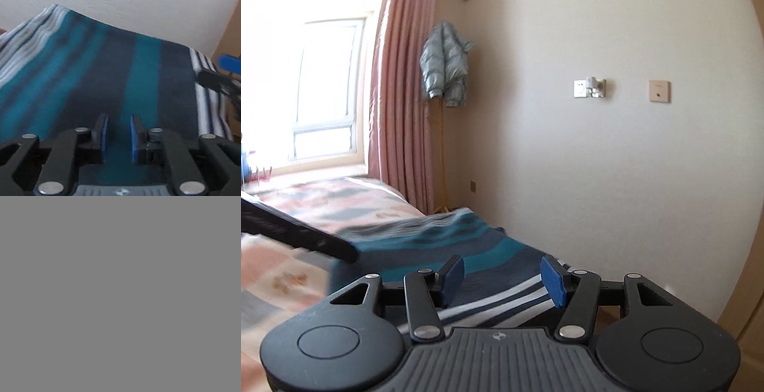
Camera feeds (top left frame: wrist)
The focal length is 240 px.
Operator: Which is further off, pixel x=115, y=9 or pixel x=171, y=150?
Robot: pixel x=115, y=9
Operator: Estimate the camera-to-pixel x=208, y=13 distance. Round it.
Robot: 37 inches
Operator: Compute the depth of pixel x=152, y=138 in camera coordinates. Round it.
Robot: 4 inches
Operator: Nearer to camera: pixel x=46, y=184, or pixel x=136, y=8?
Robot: pixel x=46, y=184
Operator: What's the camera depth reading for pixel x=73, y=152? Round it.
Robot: 3 inches
